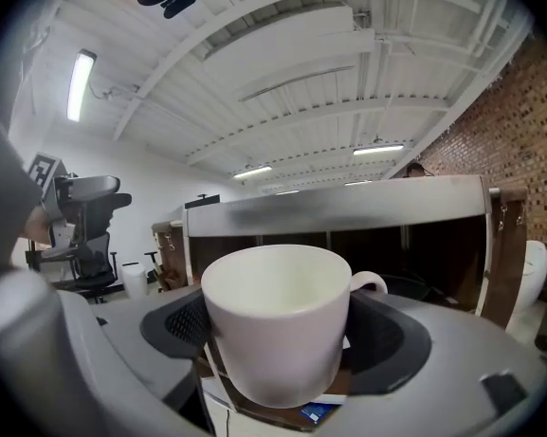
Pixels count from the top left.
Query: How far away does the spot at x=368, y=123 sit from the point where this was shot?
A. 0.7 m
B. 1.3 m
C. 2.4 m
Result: C
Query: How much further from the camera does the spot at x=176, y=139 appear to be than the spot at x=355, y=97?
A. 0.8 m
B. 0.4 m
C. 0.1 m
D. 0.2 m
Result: A
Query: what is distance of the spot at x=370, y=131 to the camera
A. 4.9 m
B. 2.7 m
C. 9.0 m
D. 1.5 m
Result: B
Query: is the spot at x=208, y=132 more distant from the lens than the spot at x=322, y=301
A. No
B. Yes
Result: B
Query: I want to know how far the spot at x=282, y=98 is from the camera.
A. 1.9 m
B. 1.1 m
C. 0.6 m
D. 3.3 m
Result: A
